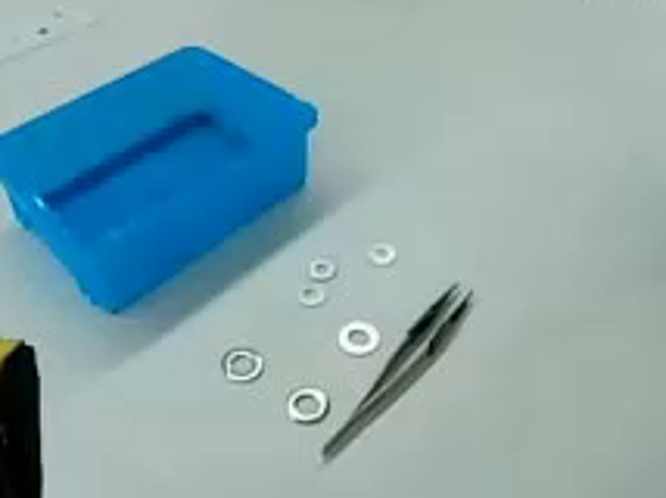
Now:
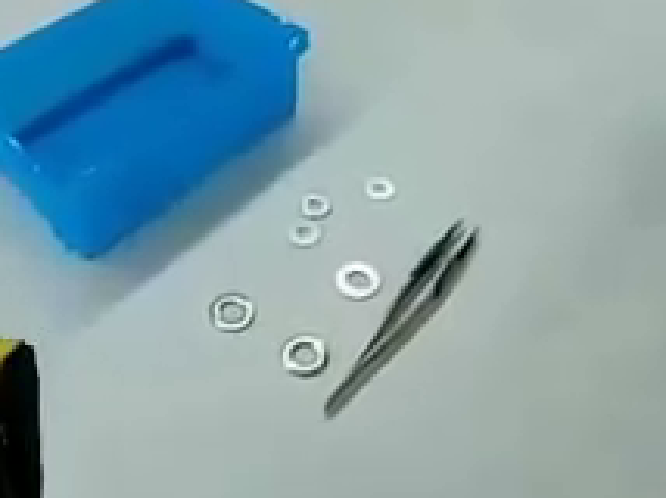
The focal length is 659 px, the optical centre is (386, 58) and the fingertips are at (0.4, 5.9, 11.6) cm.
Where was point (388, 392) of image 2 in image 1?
[384, 440]
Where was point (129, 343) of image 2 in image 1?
[146, 390]
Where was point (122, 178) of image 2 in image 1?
[145, 240]
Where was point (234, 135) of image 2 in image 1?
[248, 202]
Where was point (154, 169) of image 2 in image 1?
[173, 231]
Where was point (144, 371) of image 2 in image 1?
[159, 417]
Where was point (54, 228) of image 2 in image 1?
[80, 285]
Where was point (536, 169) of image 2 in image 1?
[532, 233]
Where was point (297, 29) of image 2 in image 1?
[308, 107]
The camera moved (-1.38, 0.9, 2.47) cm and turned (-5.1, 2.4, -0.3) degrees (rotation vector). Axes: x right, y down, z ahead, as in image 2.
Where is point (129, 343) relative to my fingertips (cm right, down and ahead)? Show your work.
In image 1: (146, 390)
Lens distortion: too large to triangulate
Estimated depth: about 24.4 cm
Right of the camera: about -10.8 cm
Down from the camera: about 12.0 cm
From the fingertips = (right, down, depth) - fingertips = (-10.8, 12.0, 24.4) - (0.4, 5.9, 11.6) = (-11.2, 6.1, 12.8) cm
Between the fingers? no
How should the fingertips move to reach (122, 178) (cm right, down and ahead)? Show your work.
In image 1: (145, 240)
Lens distortion: too large to triangulate
Estimated depth: about 27.4 cm
Right of the camera: about -11.8 cm
Down from the camera: about 5.4 cm
From the fingertips = (right, down, depth) - fingertips = (-11.8, 5.4, 27.4) - (0.4, 5.9, 11.6) = (-12.2, -0.5, 15.8) cm
Between the fingers? no
